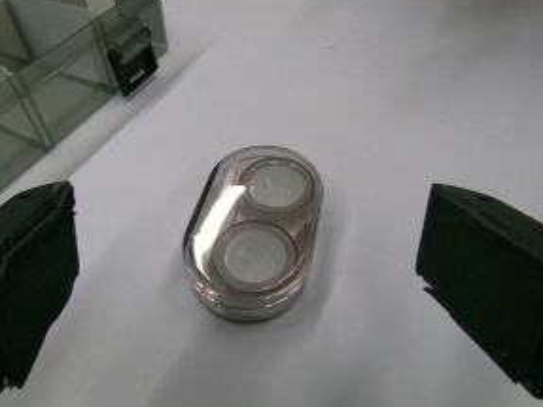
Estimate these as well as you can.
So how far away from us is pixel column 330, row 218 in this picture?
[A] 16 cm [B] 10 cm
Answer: A
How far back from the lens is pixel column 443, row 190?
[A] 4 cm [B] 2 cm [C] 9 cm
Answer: C
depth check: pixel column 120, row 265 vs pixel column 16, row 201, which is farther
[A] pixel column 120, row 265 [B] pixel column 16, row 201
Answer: A
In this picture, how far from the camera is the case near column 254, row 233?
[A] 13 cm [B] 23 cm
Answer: A
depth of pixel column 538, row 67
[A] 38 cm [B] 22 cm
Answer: B
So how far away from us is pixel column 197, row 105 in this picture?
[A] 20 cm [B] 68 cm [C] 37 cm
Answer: A
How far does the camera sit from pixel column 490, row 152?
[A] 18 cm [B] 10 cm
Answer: A
